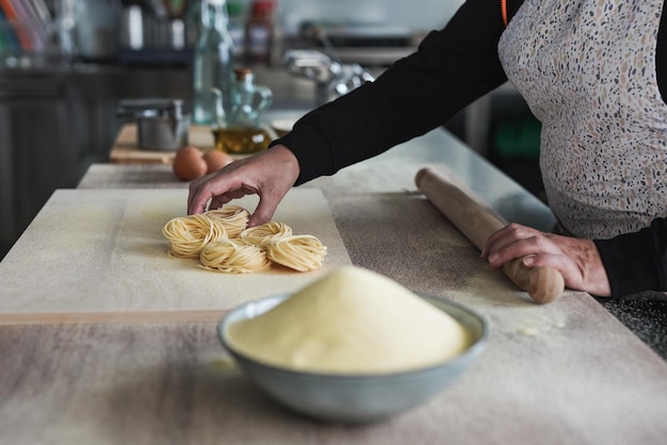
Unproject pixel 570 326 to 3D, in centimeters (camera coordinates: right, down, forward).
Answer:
(29, 13, 107)

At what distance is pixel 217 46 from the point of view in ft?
8.36

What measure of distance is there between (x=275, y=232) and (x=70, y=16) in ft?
11.3

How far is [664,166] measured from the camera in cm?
130

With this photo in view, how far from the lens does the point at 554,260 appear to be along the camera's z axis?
1150mm

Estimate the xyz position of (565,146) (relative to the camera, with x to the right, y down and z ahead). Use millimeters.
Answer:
(381, -125, 1447)

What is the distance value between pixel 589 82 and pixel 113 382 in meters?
0.84

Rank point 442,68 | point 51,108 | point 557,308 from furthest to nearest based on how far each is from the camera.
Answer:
point 51,108 → point 442,68 → point 557,308

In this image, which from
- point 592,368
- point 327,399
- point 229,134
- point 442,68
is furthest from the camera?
point 229,134

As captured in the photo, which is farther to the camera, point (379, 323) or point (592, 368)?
point (592, 368)

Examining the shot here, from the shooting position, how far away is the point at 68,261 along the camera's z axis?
124cm

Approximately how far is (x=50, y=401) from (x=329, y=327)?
291mm

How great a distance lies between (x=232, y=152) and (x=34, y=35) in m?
2.38

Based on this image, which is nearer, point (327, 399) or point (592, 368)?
point (327, 399)

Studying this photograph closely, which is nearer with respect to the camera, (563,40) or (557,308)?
(557,308)

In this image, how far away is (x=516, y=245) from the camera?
46.6 inches

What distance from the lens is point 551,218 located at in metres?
1.74

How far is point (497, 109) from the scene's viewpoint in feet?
14.4

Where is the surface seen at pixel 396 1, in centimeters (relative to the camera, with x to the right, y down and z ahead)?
(35, -120, 479)

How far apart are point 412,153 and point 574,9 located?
3.15 feet

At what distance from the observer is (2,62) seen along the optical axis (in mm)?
4008

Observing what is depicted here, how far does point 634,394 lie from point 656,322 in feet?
0.91

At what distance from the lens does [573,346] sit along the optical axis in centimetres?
101
